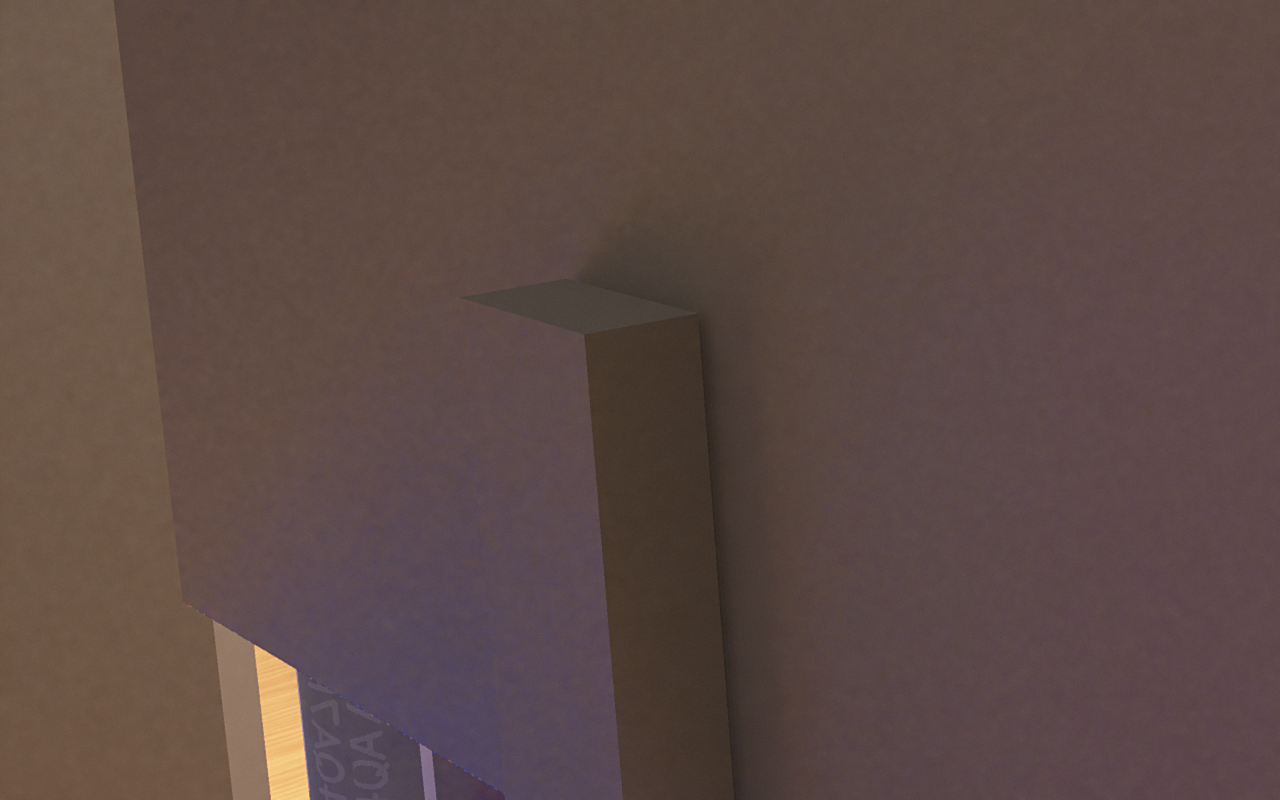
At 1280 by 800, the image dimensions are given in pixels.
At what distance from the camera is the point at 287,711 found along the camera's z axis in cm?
325.9

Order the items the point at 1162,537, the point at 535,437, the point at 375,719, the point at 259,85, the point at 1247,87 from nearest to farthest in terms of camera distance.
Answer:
the point at 1247,87 → the point at 1162,537 → the point at 535,437 → the point at 259,85 → the point at 375,719

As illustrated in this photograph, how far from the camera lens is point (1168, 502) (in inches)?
18.77

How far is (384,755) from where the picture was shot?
0.989 meters

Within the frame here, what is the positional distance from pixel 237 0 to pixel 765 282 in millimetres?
257

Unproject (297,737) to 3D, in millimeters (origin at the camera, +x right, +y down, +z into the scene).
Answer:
(-353, 348, 3172)

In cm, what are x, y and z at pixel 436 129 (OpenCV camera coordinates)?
(-4.6, -6.1, 69.1)

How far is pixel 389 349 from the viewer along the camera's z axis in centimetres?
73.6

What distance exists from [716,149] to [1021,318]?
9.8cm

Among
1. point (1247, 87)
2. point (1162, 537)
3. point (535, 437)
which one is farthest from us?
point (535, 437)

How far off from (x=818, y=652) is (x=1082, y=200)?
0.429ft

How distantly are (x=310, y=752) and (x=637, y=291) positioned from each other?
0.429m

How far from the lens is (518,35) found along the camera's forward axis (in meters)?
0.646

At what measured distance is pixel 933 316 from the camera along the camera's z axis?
1.725ft

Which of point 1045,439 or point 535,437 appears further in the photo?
point 535,437

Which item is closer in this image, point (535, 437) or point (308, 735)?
point (535, 437)

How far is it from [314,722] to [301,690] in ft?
0.041

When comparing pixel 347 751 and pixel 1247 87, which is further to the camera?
pixel 347 751

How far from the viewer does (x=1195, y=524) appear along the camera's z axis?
47.2 centimetres

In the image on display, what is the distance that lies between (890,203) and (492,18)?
0.501ft

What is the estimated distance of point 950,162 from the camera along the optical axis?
0.513 metres

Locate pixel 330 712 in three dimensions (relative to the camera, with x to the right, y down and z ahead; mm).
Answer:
(-100, 101, 995)

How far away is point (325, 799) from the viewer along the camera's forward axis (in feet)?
3.305
